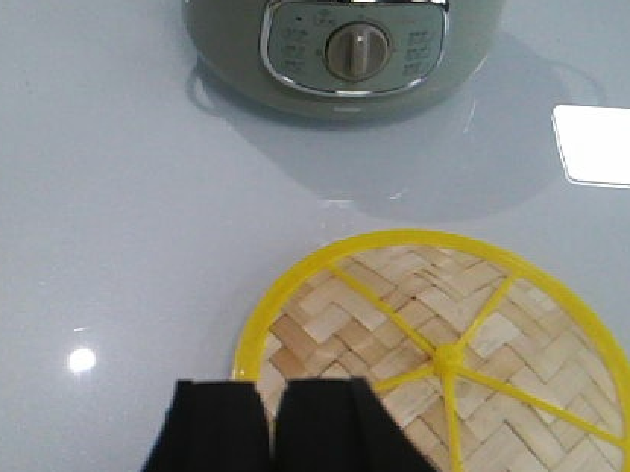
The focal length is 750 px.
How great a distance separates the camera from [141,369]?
1.385ft

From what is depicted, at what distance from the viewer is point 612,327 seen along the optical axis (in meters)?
0.469

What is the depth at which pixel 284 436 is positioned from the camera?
107mm

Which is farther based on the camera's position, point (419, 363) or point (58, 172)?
point (58, 172)

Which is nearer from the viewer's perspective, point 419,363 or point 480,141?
point 419,363

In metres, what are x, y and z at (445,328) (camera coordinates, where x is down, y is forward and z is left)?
(0.050, 0.412, -0.070)

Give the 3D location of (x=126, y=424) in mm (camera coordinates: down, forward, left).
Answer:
(102, 400, 102)

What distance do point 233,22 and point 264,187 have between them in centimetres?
11.4

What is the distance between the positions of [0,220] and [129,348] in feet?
0.442

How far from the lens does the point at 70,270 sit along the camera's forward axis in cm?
46.1

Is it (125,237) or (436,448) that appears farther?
(125,237)

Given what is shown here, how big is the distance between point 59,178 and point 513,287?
308mm

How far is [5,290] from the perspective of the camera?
0.447m

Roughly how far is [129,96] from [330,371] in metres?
0.291

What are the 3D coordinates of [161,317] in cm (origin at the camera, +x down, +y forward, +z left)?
(4.9, 44.5, 9.2)

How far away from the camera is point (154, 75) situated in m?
0.589

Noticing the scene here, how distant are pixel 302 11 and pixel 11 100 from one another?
0.243 metres

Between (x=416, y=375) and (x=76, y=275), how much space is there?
21.8 centimetres

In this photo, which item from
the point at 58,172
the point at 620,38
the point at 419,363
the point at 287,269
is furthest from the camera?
the point at 620,38

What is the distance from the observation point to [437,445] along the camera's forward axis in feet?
1.221

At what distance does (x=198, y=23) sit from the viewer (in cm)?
53.5

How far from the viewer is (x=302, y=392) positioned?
118 mm

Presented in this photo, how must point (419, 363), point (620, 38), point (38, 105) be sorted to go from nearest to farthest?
point (419, 363), point (38, 105), point (620, 38)
